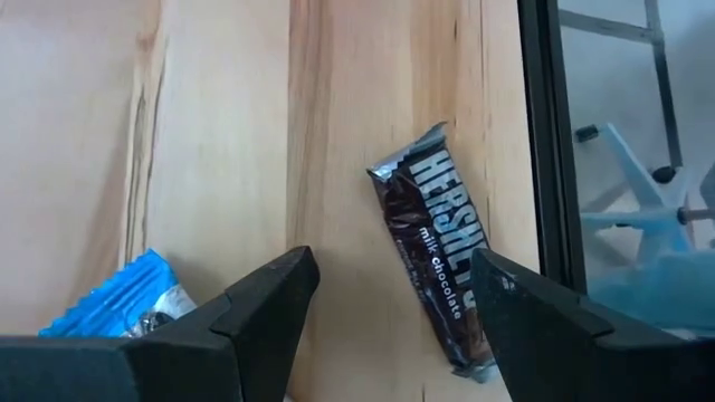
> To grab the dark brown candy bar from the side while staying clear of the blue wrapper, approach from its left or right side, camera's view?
right
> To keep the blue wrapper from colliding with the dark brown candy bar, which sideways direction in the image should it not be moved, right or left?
right
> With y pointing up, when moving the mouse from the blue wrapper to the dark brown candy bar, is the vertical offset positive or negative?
positive
